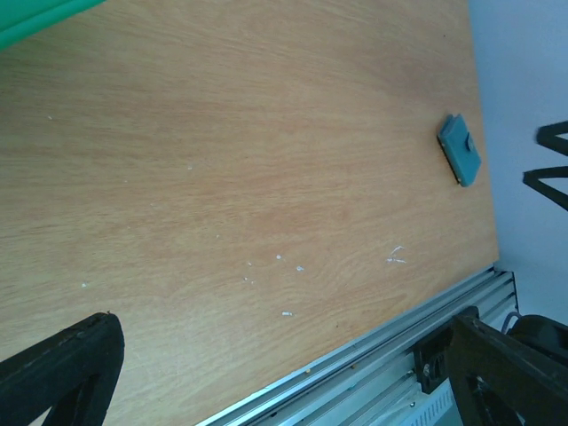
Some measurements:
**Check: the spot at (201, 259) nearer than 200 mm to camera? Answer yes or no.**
no

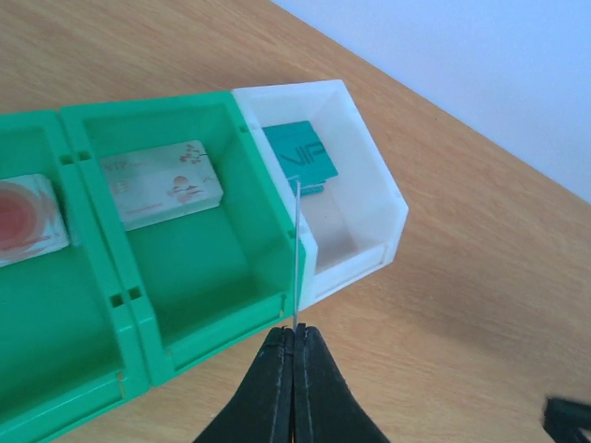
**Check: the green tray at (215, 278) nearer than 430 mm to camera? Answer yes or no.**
yes

